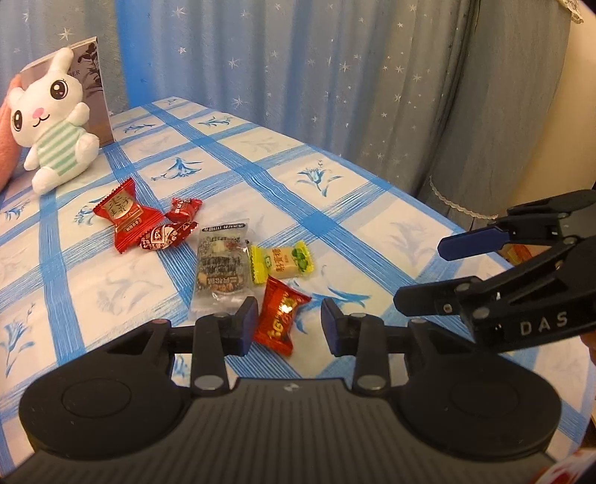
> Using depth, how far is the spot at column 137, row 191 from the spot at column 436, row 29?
1099 millimetres
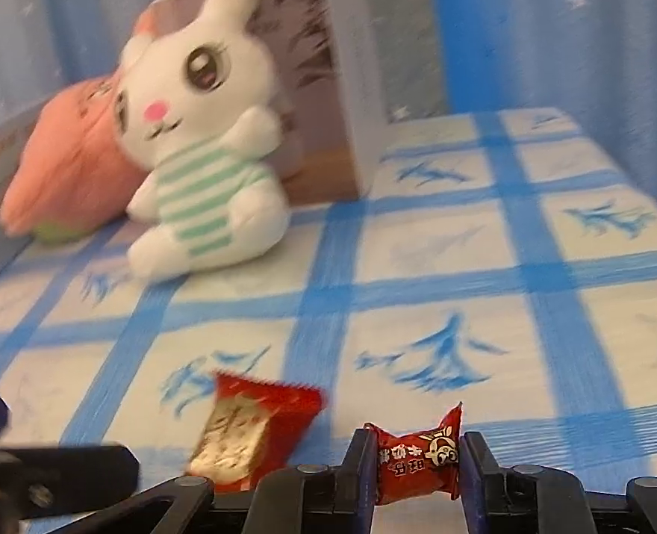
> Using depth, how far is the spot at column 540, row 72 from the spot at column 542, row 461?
473 millimetres
